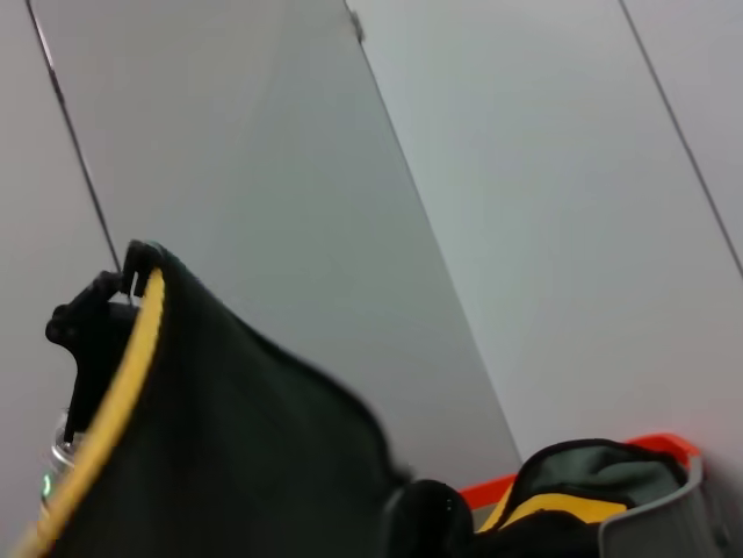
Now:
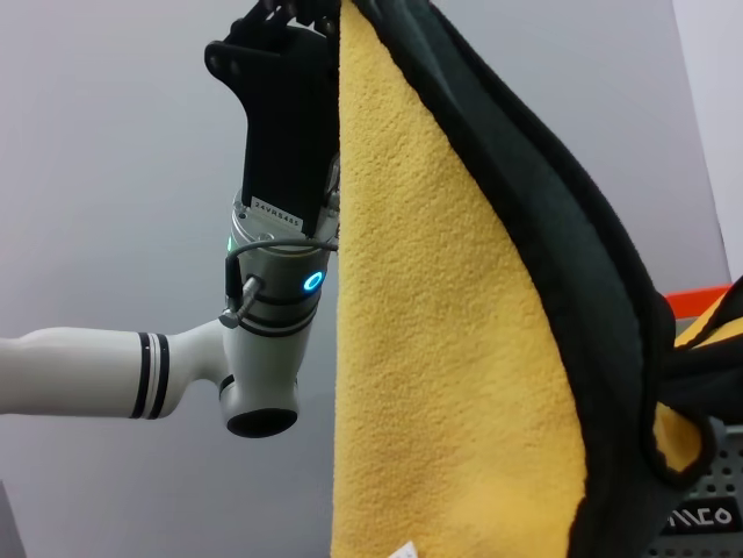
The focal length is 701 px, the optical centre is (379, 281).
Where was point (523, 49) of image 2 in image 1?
[335, 295]
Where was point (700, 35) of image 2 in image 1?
[466, 278]
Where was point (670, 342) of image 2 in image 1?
[469, 530]
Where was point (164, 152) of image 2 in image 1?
[18, 410]
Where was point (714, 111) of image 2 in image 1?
[485, 333]
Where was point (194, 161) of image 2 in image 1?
[48, 414]
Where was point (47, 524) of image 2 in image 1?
out of view
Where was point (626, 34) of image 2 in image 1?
[412, 279]
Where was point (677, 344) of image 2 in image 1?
[479, 530]
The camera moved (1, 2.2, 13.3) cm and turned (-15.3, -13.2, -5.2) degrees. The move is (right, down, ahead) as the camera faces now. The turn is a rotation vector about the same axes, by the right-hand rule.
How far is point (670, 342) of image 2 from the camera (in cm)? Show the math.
Same point in image 1: (469, 530)
Lens distortion: small
Corrected for the turn = (469, 530) rotated by (15.3, 13.2, 5.2) degrees = (616, 355)
Parallax in x = 616 − 670 = -54 px
Pixels from centre = 616 − 379 = 237 px
Depth = (focal length × move right − pixels from centre × move ahead) ÷ parallax = (701 × 1 − 237 × 13.3) ÷ (-54) = (701 − 3152.1) ÷ (-54) = -2451.1 ÷ (-54) = 45.4 cm
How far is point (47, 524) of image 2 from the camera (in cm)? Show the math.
Same point in image 1: out of view, so can't triangulate
Depth ≈ 70.9 cm
